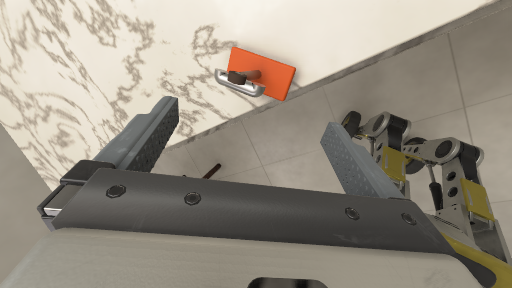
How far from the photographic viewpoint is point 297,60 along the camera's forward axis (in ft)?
1.118

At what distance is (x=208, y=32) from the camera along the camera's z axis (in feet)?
1.226

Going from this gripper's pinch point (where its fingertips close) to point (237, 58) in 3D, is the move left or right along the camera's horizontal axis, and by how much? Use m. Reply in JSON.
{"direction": "left", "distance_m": 0.032}

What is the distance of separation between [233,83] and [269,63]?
0.343 feet

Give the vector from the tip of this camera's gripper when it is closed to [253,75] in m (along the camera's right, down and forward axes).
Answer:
(-0.003, -0.091, 0.163)

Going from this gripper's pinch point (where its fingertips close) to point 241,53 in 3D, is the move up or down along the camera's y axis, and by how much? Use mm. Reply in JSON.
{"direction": "up", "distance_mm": 141}

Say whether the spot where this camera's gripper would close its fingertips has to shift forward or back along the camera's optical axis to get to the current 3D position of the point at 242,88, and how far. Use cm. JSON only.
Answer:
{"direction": "forward", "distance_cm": 12.9}

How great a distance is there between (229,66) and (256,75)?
6.8 cm

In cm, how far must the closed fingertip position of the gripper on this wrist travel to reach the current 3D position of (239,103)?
26.3

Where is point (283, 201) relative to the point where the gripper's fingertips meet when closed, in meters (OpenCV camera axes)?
(0.010, 0.035, -0.088)

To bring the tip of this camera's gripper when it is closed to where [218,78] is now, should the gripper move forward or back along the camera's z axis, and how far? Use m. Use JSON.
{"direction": "forward", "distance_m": 0.136}

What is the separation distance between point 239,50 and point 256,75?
0.205ft

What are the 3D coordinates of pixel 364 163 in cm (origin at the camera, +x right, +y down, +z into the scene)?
(6.1, 1.1, 11.4)

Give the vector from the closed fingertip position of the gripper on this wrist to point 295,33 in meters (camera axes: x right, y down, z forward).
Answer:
(0.065, -0.163, 0.176)

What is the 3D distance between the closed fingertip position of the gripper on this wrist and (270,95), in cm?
22.1

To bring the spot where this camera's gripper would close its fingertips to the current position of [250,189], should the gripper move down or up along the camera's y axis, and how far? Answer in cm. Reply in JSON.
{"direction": "down", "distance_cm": 3.2}

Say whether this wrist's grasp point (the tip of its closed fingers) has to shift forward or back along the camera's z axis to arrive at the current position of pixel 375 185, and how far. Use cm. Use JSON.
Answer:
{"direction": "back", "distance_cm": 5.1}

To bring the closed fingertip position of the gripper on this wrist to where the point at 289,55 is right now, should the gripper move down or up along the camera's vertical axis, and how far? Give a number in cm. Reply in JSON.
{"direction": "up", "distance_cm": 13.4}

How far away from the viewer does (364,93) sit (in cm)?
114.9

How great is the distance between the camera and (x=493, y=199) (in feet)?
3.700
